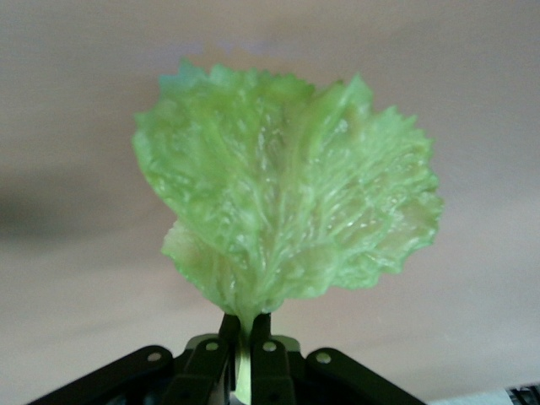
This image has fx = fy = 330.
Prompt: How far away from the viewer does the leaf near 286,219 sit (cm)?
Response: Approximately 13.3 cm.

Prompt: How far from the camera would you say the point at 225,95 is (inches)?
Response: 4.9 in, roughly.

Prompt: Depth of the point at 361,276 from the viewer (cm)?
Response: I'd say 14.0 cm.

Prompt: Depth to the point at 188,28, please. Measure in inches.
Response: Its depth is about 4.6 in.

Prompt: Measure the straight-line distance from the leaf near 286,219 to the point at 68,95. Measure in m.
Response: ~0.102 m

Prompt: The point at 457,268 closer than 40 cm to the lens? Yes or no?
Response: Yes.

